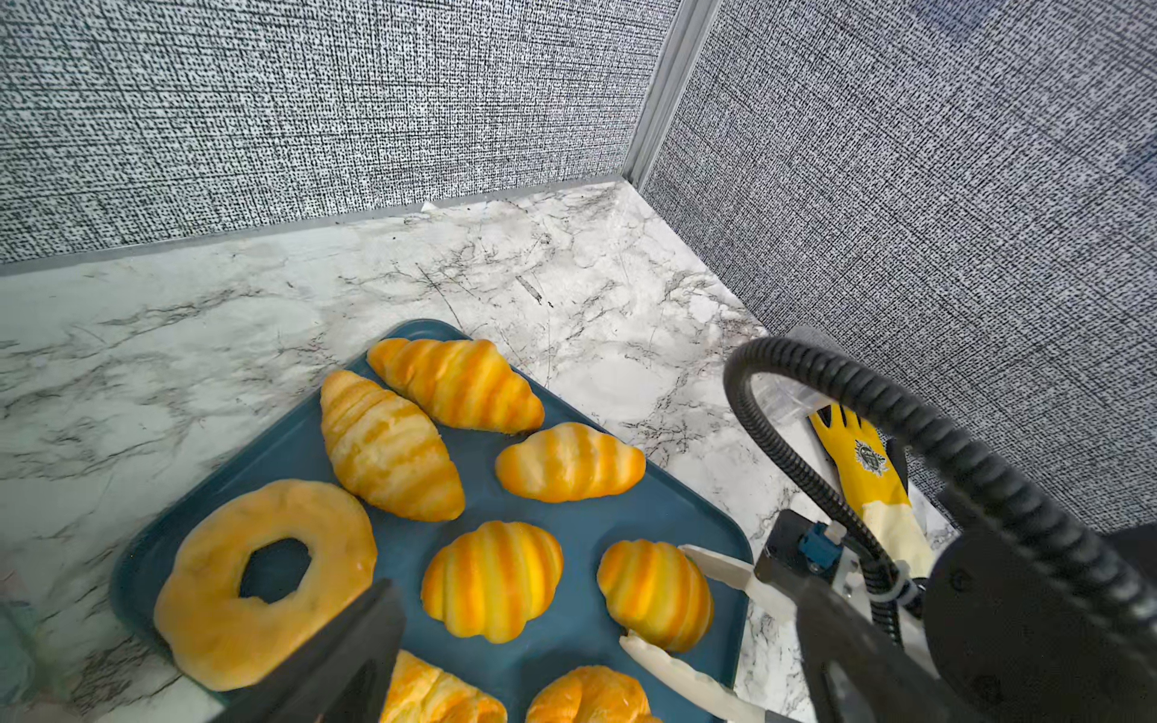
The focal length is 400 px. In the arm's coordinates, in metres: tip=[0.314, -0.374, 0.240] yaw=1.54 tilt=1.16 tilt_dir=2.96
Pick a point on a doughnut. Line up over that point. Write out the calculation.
Doughnut: at (231, 636)
Where the gripper would land: (480, 672)
Offset right in the image ≈ -0.136 m
Offset up in the image ≈ 0.012 m
Image right, in the arm's axes = (cos(yaw), sin(yaw)) = (cos(1.54), sin(1.54)) = (0.031, 1.000)
Image up, in the arm's axes = (-sin(yaw), cos(yaw)) = (-1.000, 0.031)
Move = offset right · image right + offset up · image up = -0.136 · (0.031, 1.000) + 0.012 · (-1.000, 0.031) = (-0.016, -0.136) m
Goal = tip + move = (0.314, -0.374) + (-0.016, -0.136) = (0.298, -0.510) m
Distance to move = √((-0.016)² + (-0.136)²) = 0.137 m
Already lined up (within 0.02 m)? 0.137 ≥ 0.02, so no
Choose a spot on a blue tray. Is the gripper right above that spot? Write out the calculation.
Blue tray: at (568, 638)
Where the gripper would land: (480, 672)
Offset right in the image ≈ 0.058 m
Offset up in the image ≈ 0.019 m
Image right, in the arm's axes = (cos(yaw), sin(yaw)) = (cos(1.54), sin(1.54)) = (0.031, 1.000)
Image up, in the arm's axes = (-sin(yaw), cos(yaw)) = (-1.000, 0.031)
Move = offset right · image right + offset up · image up = 0.058 · (0.031, 1.000) + 0.019 · (-1.000, 0.031) = (-0.017, 0.059) m
Goal = tip + move = (0.314, -0.374) + (-0.017, 0.059) = (0.297, -0.315) m
Distance to move = √((-0.017)² + 0.059²) = 0.061 m
Lined up (within 0.02 m)? 0.061 ≥ 0.02, so no
